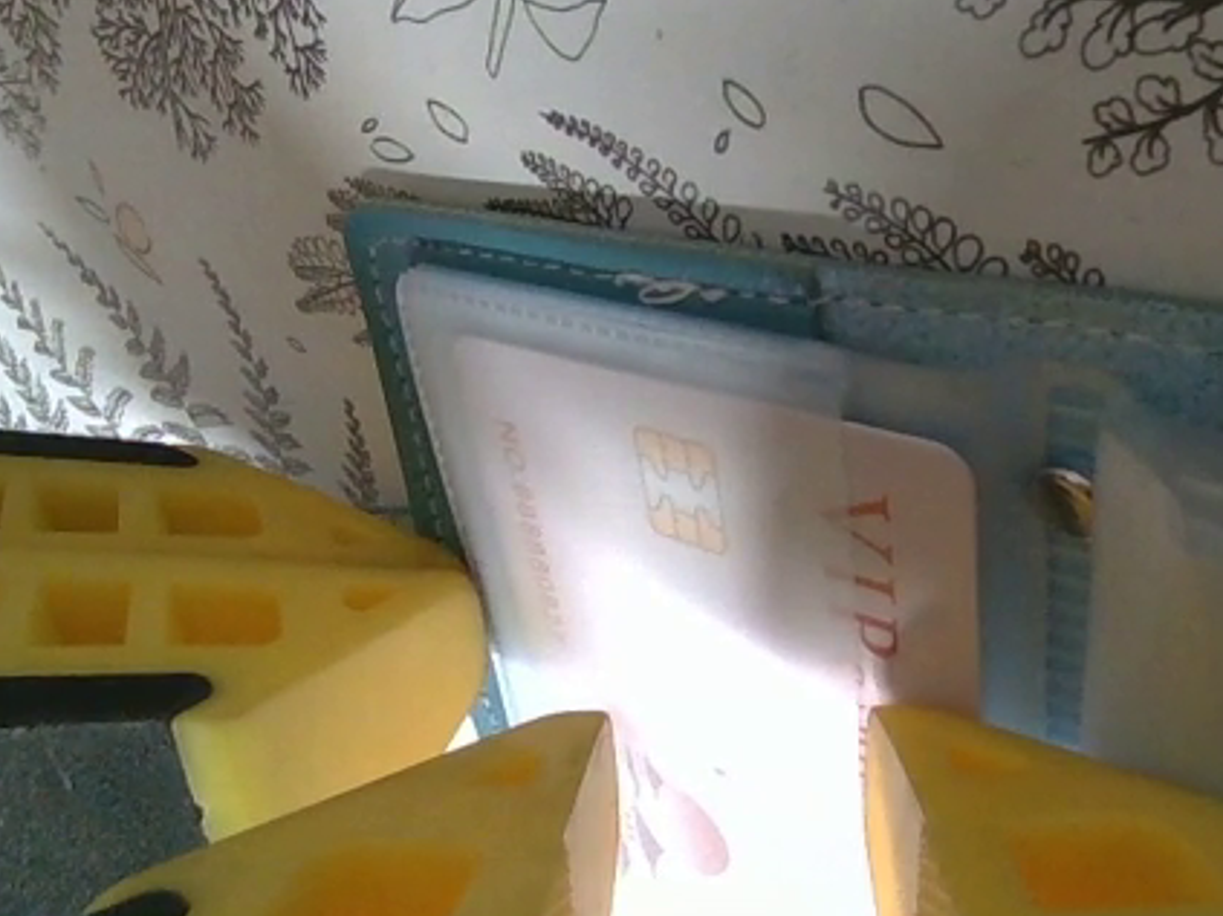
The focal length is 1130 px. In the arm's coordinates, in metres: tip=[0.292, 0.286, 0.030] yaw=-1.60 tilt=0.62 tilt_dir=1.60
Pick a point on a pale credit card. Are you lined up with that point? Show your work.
Pale credit card: at (730, 573)
Spot straight below the gripper: (801, 691)
Offset right in the image ≈ -0.007 m
Offset up in the image ≈ 0.011 m
Image right, in the arm's axes = (cos(yaw), sin(yaw)) = (cos(-1.60), sin(-1.60)) = (-0.029, -1.000)
Image up, in the arm's axes = (-sin(yaw), cos(yaw)) = (1.000, -0.029)
Move = offset right × image right + offset up × image up = -0.007 × (-0.029, -1.000) + 0.011 × (1.000, -0.029) = (0.011, 0.007) m
Goal = tip + move = (0.292, 0.286) + (0.011, 0.007) = (0.303, 0.293) m
Length of the move = √(0.011² + 0.007²) = 0.013 m
Lined up (within 0.02 m)? 0.013 < 0.02, so yes
